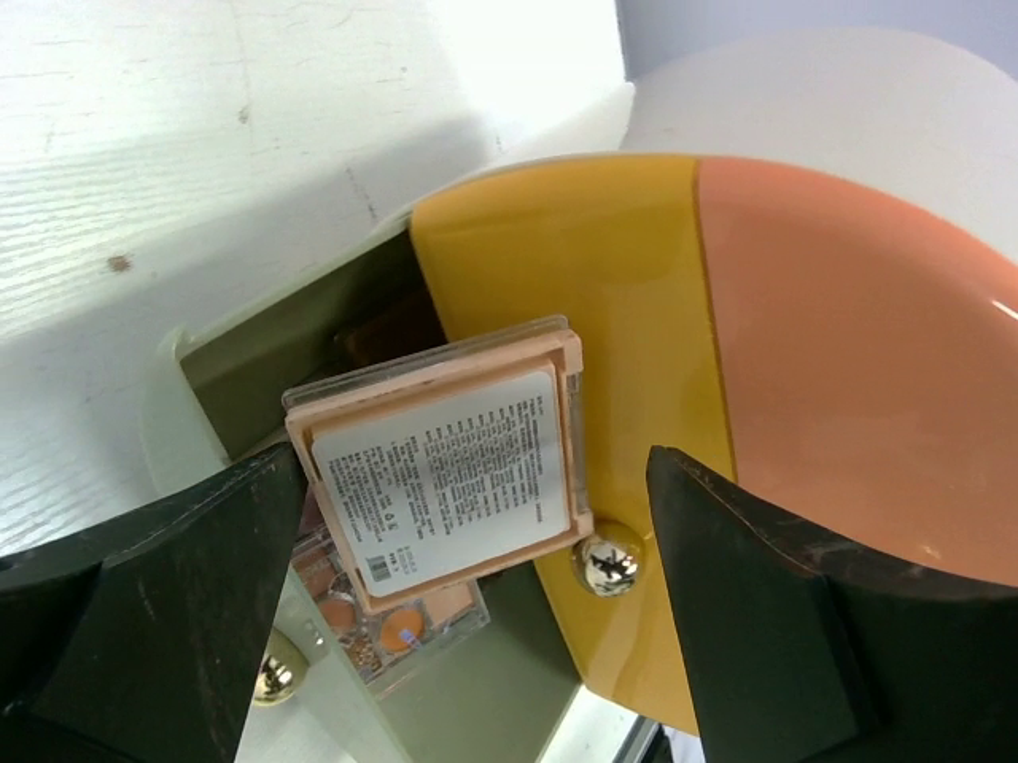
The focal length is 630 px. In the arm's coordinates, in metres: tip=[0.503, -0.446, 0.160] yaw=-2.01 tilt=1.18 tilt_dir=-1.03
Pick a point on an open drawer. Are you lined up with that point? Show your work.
Open drawer: pixel (255, 342)
Going straight down, the gripper lands at: (455, 456)
Error right in the image ≈ -0.031 m
Error up in the image ≈ 0.028 m
Image right, in the arm's axes = (cos(yaw), sin(yaw)) = (cos(-2.01), sin(-2.01)) = (-0.425, -0.905)
Image up, in the arm's axes = (-sin(yaw), cos(yaw)) = (0.905, -0.425)
Move = error right * image right + error up * image up = -0.031 * (-0.425, -0.905) + 0.028 * (0.905, -0.425) = (0.039, 0.016) m
Goal = tip + move = (0.503, -0.446) + (0.039, 0.016) = (0.542, -0.430) m
Length of the move = sqrt(0.039^2 + 0.016^2) = 0.042 m
Lined up (within 0.02 m)? 0.042 >= 0.02, so no
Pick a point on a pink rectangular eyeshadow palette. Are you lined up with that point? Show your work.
Pink rectangular eyeshadow palette: pixel (454, 461)
Going straight down, the gripper lands at: (455, 456)
Error right in the image ≈ 0.002 m
Error up in the image ≈ -0.001 m
Image right, in the arm's axes = (cos(yaw), sin(yaw)) = (cos(-2.01), sin(-2.01)) = (-0.425, -0.905)
Image up, in the arm's axes = (-sin(yaw), cos(yaw)) = (0.905, -0.425)
Move = error right * image right + error up * image up = 0.002 * (-0.425, -0.905) + (-0.001) * (0.905, -0.425) = (-0.002, -0.001) m
Goal = tip + move = (0.503, -0.446) + (-0.002, -0.001) = (0.501, -0.447) m
Length of the move = sqrt((-0.002)^2 + (-0.001)^2) = 0.002 m
Lined up (within 0.02 m)? 0.002 < 0.02, so yes
